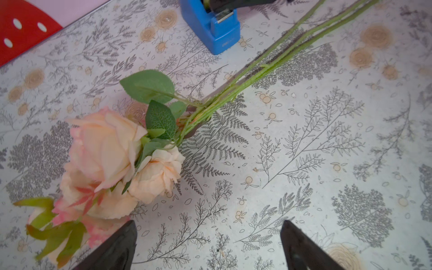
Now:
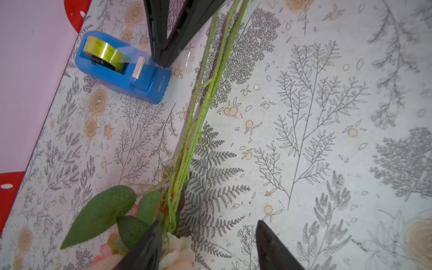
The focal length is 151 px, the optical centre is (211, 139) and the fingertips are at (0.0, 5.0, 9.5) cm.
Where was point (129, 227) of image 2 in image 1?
[158, 112]
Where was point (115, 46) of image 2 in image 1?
out of view
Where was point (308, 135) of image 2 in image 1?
[307, 150]
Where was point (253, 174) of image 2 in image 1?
[253, 150]
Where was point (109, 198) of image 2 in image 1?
[158, 80]
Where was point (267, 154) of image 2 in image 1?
[272, 143]
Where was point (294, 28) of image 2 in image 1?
[344, 75]
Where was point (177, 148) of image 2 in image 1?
[209, 96]
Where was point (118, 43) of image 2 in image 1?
out of view
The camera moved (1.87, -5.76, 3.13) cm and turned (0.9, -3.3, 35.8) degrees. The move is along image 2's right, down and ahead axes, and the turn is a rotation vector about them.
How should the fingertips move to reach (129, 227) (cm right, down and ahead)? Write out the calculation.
In image 1: (158, 112)
Lens distortion: small, but non-square pixels can throw off triangulation
Depth ≈ 12.6 cm
Right of the camera ≈ -6.8 cm
Down from the camera ≈ 6.8 cm
From the fingertips = (right, down, depth) - fingertips = (-6.8, 6.8, 12.6) - (0.0, 5.0, 9.5) = (-6.8, 1.8, 3.1) cm
Is that point where the fingertips would close? no
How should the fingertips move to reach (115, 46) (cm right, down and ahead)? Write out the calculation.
In image 1: out of view, so can't triangulate
Depth ≈ 18.8 cm
Right of the camera ≈ -11.9 cm
Down from the camera ≈ -10.9 cm
From the fingertips = (right, down, depth) - fingertips = (-11.9, -10.9, 18.8) - (0.0, 5.0, 9.5) = (-11.9, -15.9, 9.3) cm
Is that point where the fingertips would close? no
